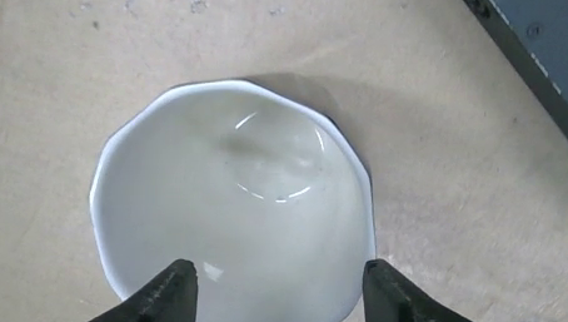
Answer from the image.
distance camera the surface at 567,300
Reply in plain English.
The estimated depth of the surface at 567,300 from the camera is 26.0 cm.
How far away from the viewer does the surface at 268,295 sit? Reply in plain English.
The range from the camera to the surface at 268,295 is 18.2 cm.
Find the distance between the surface at 36,122 and the camera. Reply in plain English.
The z-distance from the camera to the surface at 36,122 is 27.4 cm.
Checking: how far is the surface at 193,246 from my camera right now? Reply in plain English.
The surface at 193,246 has a depth from the camera of 19.3 cm.
What's the range from the camera to the surface at 192,233? Reply in plain English.
The camera is separated from the surface at 192,233 by 19.7 cm.
Quick one: depth of the surface at 501,217? Reply in plain English.
The depth of the surface at 501,217 is 25.6 cm.
Measure the straight-line distance from the surface at 177,222 to the surface at 567,300. Reply in plain English.
As the crow flies, the surface at 177,222 to the surface at 567,300 is 19.5 cm.
